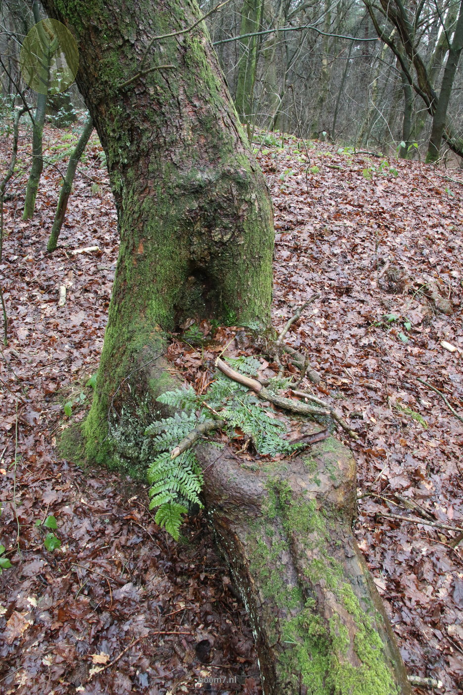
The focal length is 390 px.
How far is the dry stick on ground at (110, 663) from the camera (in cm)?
220.9
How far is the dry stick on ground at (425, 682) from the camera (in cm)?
216.0
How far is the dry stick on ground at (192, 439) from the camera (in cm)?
224.4
